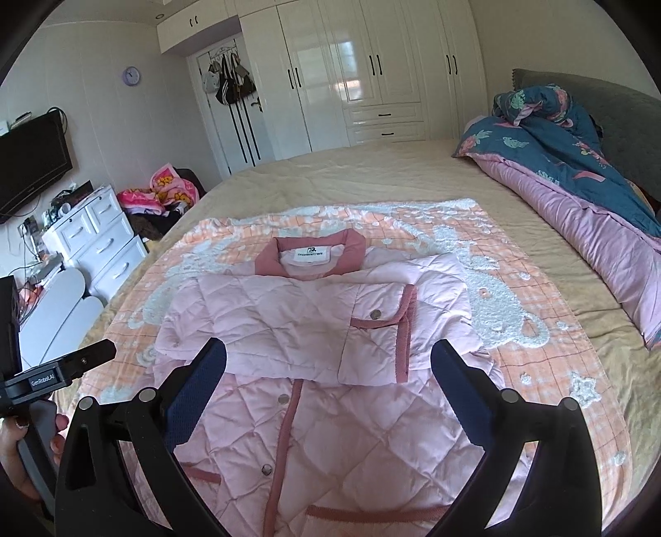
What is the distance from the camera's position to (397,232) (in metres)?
0.589

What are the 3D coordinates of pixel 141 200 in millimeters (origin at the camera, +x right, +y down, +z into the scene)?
(-1371, -515, 1427)

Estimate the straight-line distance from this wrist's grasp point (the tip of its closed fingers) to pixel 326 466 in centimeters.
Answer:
19.1

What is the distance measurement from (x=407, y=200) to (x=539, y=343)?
576mm

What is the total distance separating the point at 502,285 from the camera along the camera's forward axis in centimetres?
39.0

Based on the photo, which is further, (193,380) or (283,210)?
(283,210)

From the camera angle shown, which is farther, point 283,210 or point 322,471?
point 283,210

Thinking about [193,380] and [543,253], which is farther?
[543,253]

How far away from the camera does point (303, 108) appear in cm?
217.2

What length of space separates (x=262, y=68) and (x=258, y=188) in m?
1.852

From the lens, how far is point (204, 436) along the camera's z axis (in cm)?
24.9

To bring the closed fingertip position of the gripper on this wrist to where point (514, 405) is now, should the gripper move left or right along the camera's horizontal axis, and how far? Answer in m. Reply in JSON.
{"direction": "right", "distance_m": 0.057}

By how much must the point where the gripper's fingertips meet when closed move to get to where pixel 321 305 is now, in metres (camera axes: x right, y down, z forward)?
(-0.011, 0.011, 0.223)

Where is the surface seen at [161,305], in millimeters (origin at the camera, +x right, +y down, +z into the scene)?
(-418, 84, 532)

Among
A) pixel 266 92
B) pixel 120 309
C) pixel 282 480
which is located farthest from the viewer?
pixel 266 92

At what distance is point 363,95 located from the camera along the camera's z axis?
2.059 metres

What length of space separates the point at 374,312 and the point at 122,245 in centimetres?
169.3

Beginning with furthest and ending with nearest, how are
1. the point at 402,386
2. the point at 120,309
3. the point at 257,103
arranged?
the point at 257,103 → the point at 120,309 → the point at 402,386

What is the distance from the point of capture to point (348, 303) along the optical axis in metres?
0.351

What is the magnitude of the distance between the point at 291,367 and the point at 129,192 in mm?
1917

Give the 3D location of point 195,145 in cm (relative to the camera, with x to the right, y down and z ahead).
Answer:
(-168.0, -158.3, 258.3)

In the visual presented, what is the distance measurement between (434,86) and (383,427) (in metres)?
2.817

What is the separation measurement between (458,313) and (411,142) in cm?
149.8

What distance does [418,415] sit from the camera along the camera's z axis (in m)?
0.241

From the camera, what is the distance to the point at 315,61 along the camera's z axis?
1.843m

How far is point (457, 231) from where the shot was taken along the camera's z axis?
551 millimetres

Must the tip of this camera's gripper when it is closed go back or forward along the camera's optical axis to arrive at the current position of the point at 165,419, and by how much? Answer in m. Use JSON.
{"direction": "back", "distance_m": 0.073}
